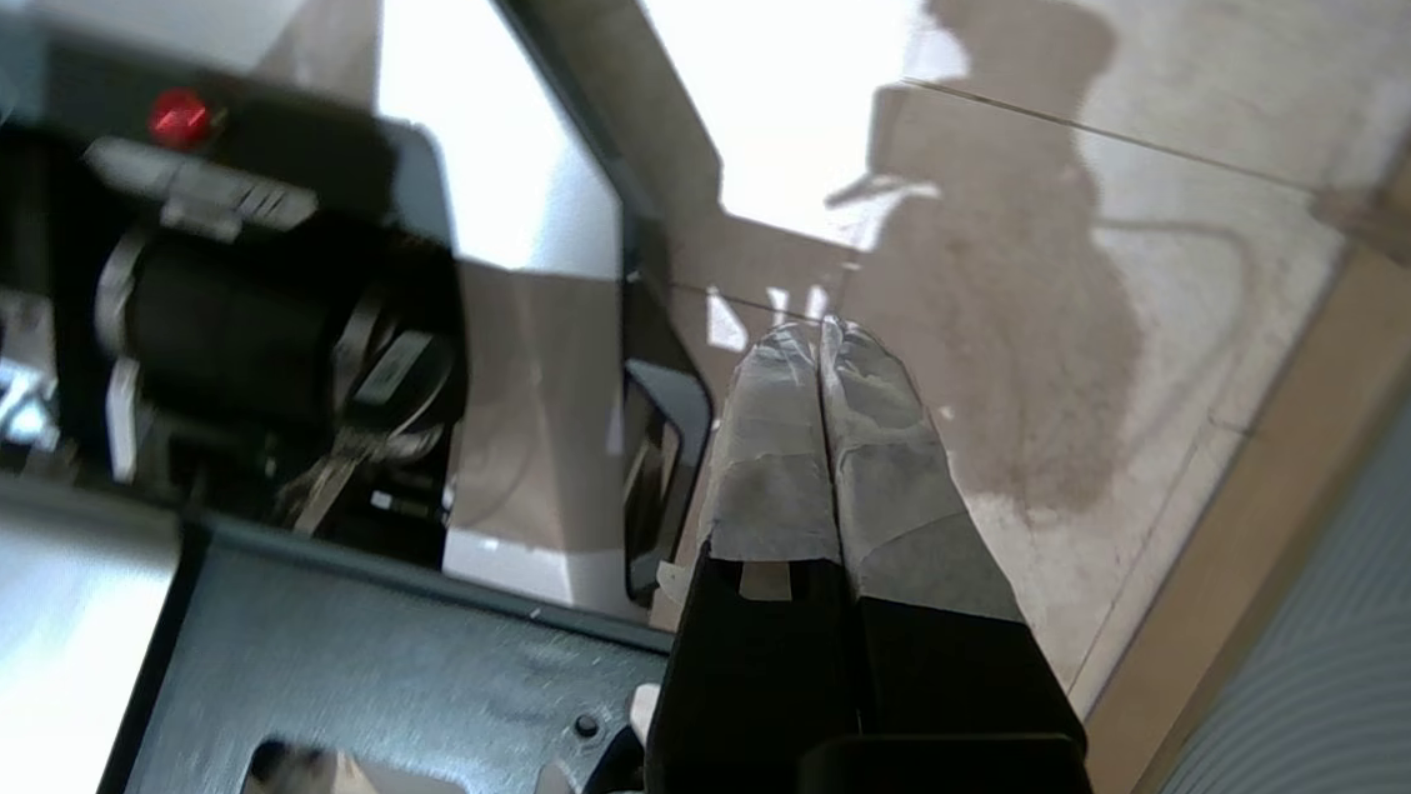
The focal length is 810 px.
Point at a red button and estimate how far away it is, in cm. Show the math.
Pixel: (180, 115)
Edge pixels: (150, 118), (211, 118)
Size in the image = 211 - 150 = 61 px
Real size ≈ 3.0 cm
Distance from the camera = focal length × real size / size in the image = 810 × 3.0 / 61 = 39.8 cm
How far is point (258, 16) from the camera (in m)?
0.395
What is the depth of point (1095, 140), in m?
0.622
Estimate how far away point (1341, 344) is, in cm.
62.6
